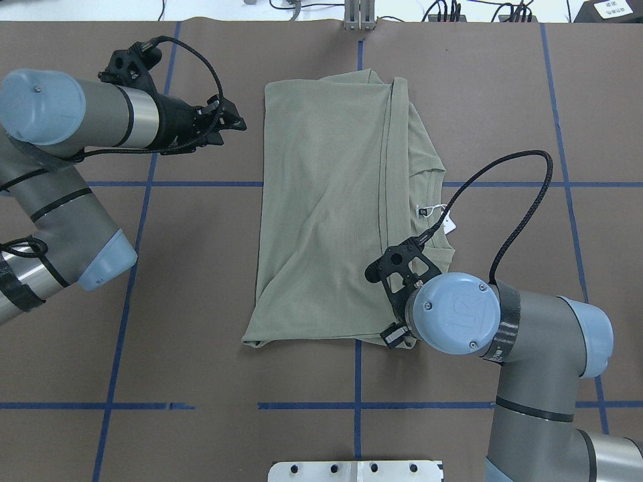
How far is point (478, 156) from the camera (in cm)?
92.7
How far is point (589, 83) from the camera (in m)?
0.986
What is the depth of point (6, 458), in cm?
71.9
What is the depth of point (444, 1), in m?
1.122
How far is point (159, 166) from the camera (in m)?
0.902
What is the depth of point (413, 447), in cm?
73.6
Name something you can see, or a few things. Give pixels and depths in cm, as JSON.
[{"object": "aluminium frame post", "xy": [358, 15], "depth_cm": 99.2}]
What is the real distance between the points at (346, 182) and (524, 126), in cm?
38.2
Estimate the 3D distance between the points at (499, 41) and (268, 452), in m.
0.933
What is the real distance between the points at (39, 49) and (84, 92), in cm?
68.8
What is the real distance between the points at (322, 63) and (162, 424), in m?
0.751
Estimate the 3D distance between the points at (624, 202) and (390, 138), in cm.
46.4
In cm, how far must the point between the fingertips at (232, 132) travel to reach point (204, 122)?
11.0
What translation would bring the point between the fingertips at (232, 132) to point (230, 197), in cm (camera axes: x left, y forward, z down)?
3.6, 11.4, 9.8
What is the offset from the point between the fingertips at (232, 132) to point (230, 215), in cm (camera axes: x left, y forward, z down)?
3.1, 9.7, 13.2
